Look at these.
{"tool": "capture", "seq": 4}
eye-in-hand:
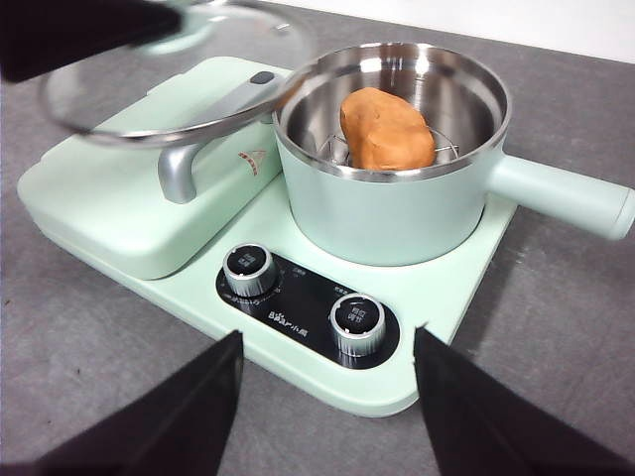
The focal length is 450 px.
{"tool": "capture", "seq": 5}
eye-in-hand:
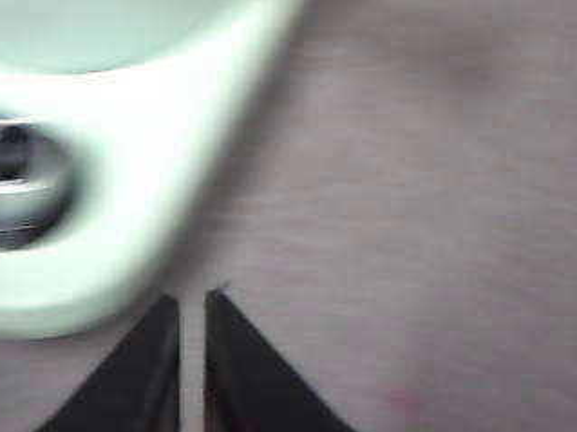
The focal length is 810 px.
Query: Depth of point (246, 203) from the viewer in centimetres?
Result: 34.5 cm
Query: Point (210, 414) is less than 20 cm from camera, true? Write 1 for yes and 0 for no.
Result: 1
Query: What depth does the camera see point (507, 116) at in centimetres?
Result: 39.2 cm
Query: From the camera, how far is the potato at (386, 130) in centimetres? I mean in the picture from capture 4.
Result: 28.7 cm
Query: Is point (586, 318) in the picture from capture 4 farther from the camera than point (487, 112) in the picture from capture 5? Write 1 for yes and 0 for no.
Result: 0
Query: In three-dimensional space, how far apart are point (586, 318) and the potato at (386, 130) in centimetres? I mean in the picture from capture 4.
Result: 21.0 cm
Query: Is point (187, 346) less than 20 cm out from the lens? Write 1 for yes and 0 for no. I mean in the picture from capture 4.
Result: 0
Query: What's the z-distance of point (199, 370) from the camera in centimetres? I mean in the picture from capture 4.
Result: 9.7 cm
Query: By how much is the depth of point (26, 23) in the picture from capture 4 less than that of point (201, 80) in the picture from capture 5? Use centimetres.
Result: 8.7 cm
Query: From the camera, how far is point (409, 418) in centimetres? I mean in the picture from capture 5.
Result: 30.3 cm
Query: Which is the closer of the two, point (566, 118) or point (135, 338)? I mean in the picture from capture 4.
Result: Point (135, 338)
